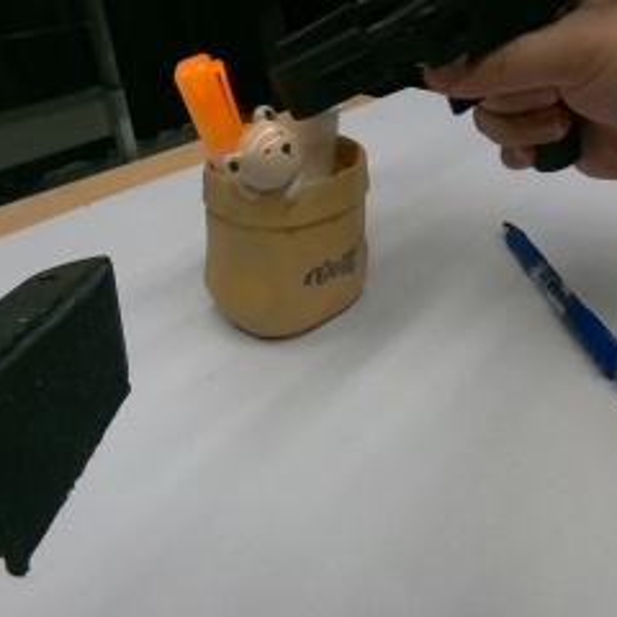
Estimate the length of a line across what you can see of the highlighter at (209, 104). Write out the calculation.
Real size ≈ 2.0 cm
Endpoints: (188, 113), (233, 94)
Size in pixels = sqrt((233 - 188)^2 + (113 - 94)^2) = 49 px
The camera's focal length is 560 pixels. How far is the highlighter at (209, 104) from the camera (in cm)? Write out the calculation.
Distance from the camera = focal length * real size / size in pixels = 560 * 2.0 / 49 = 22.9 cm
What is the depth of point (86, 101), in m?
1.714
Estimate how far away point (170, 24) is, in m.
2.223
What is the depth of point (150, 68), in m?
2.232
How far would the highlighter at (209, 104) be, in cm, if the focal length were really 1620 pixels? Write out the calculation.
Distance from the camera = focal length * real size / size in pixels = 1620 * 2.0 / 49 = 66.1 cm
